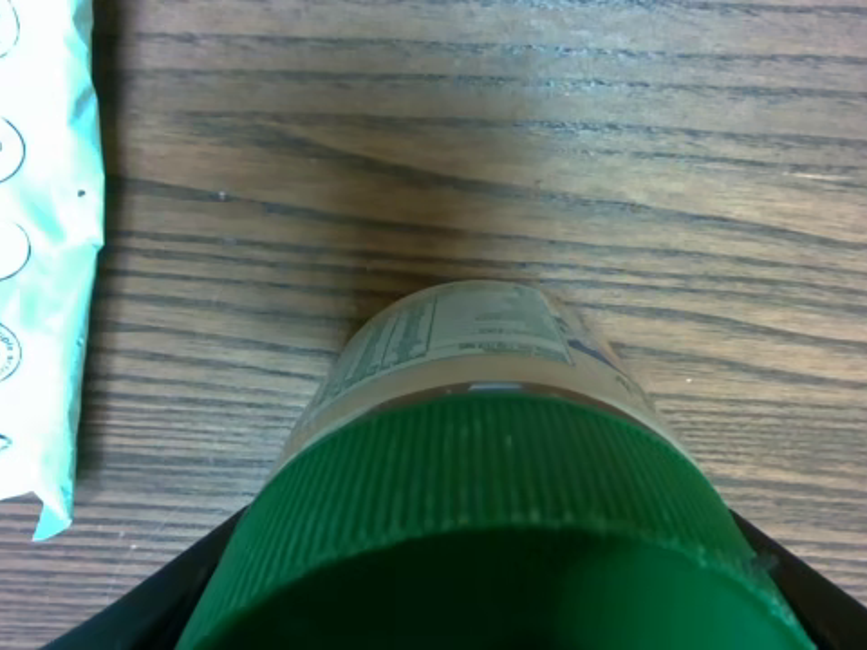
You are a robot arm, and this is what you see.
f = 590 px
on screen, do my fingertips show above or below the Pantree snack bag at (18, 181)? The fingertips appear below the Pantree snack bag at (18, 181) in the photo.
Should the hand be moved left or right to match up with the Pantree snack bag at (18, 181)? Pretty sure it's left.
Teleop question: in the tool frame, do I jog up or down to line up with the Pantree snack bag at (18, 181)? The gripper should go up.
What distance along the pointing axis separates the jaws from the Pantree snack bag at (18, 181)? About 2.4 centimetres along the axis.
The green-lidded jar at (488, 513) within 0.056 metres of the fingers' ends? Yep
